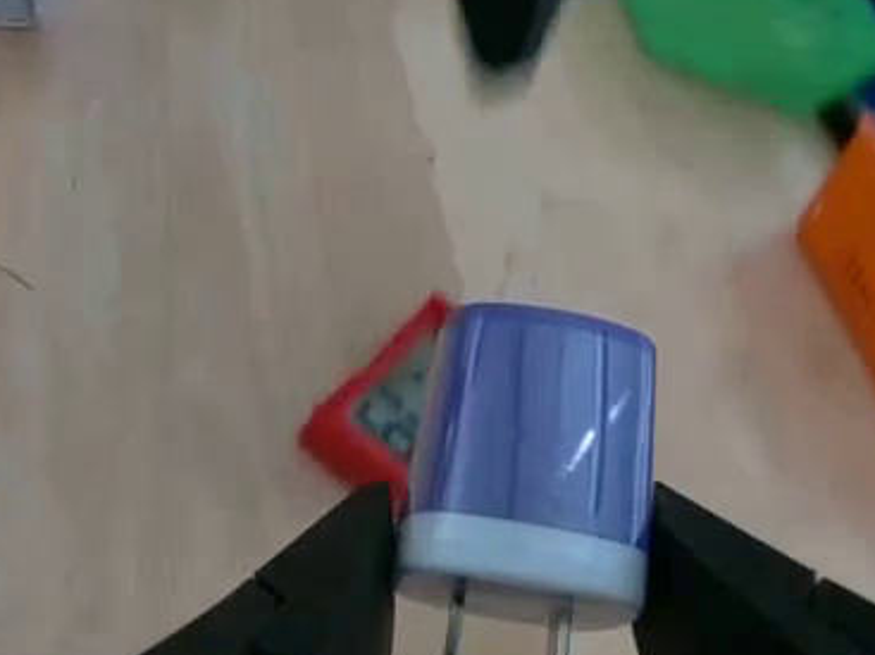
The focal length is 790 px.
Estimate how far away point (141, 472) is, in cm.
17.8
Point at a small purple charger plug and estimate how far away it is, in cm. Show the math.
Position in the image: (535, 437)
Opposite edges: (399, 517), (648, 543)
Size in pixels = √((648 − 399)² + (543 − 517)²) = 250 px
Actual size ≈ 2.9 cm
Depth = focal length × actual size / size in pixels = 790 × 2.9 / 250 = 9.2 cm
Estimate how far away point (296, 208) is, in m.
0.246
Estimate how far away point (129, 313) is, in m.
0.199
